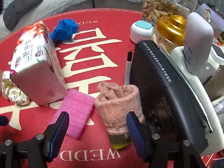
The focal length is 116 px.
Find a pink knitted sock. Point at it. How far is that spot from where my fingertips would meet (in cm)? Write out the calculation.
Where the fingertips would meet: at (98, 116), depth ≈ 12.9 cm
Pink knitted sock: at (119, 104), depth ≈ 12.0 cm
Ahead = object depth - fingertip depth = 12.0 - 12.9 = -0.9 cm
Right of the fingertips ≈ 2.2 cm
Down from the fingertips ≈ -1.6 cm
Straight-line distance = √(ahead² + right² + down²) = √((-0.9)² + 2.2² + (-1.6)²) = 2.9 cm
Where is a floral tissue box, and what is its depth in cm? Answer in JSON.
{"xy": [36, 65], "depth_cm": 12.5}
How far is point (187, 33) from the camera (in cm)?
8.3
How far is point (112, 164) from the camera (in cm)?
13.4
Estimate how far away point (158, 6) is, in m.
0.244
